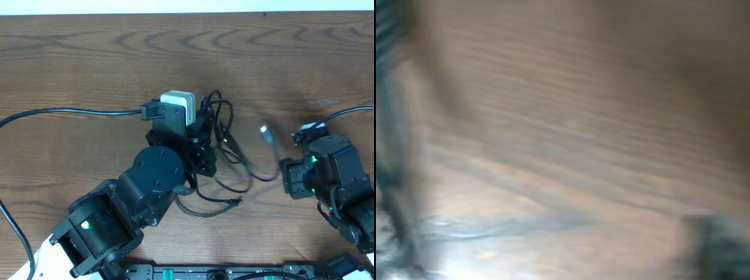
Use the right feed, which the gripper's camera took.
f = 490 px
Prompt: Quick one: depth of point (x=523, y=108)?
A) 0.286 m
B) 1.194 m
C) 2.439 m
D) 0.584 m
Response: A

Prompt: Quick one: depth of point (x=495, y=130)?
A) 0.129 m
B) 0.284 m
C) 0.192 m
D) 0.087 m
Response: B

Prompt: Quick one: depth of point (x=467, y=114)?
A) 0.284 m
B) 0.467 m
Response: A

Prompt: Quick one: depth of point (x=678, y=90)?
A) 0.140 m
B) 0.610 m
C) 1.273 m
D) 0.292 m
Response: D

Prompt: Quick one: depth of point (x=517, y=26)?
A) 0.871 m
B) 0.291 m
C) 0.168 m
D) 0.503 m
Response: B

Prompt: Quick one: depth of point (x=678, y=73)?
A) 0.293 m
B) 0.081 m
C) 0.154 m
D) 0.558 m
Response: A

